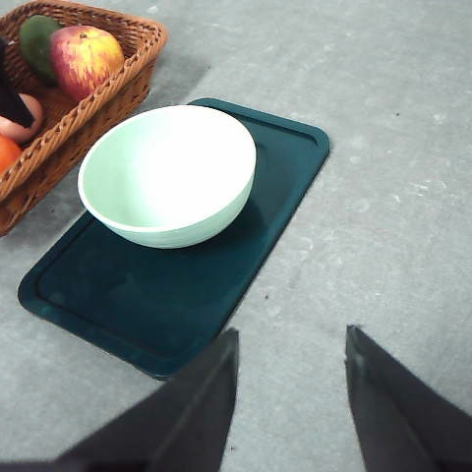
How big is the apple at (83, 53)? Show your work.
Physical size ≈ 6.7 cm
Edges: (56, 77), (108, 31)
Apparent size = √((108 - 56)² + (77 - 31)²) = 69 px
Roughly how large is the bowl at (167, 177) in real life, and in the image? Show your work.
Physical size ≈ 12.8 cm
Edges: (79, 177), (253, 177)
Apparent size = 253 - 79 = 174 px
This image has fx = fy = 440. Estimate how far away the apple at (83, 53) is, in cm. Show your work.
Distance from the camera = focal length · physical size / apparent size = 440 · 6.7 / 69 = 42.7 cm
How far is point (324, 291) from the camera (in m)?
0.340
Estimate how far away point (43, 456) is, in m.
0.281
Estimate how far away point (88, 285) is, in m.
0.349
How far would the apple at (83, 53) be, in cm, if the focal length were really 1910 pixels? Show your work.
Distance from the camera = focal length · physical size / apparent size = 1910 · 6.7 / 69 = 185.5 cm
